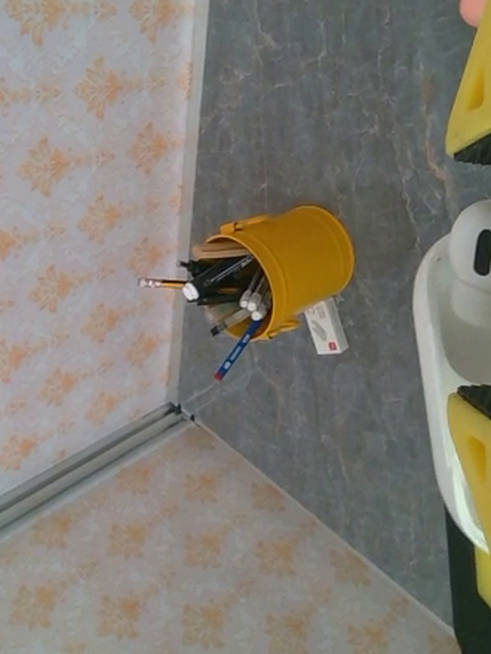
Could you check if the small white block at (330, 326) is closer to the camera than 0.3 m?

nope

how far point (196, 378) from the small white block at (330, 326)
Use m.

0.286

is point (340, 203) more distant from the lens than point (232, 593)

nope

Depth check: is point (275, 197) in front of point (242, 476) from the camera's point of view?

yep

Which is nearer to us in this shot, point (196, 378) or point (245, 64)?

point (245, 64)

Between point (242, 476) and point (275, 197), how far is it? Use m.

0.442

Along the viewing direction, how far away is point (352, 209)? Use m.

0.517

